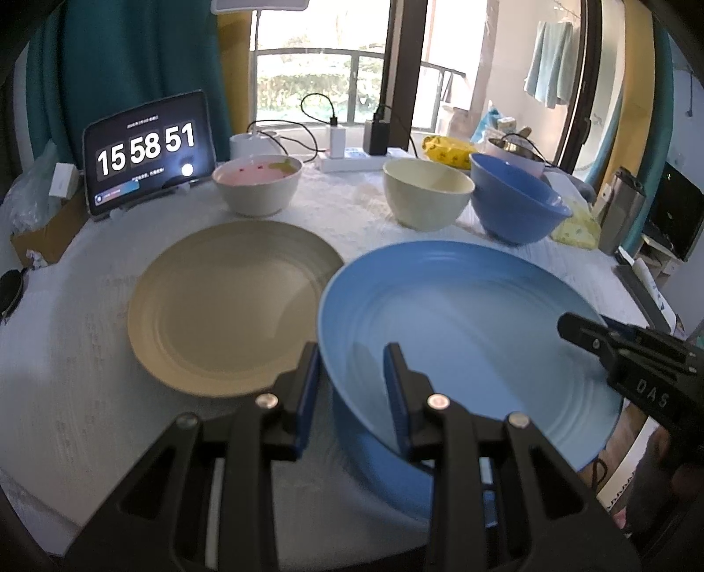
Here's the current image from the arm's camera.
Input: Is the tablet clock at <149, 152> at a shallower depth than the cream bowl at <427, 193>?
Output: no
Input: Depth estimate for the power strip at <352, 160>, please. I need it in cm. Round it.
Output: ~45 cm
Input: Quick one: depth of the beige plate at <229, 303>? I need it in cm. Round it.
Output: ~22 cm
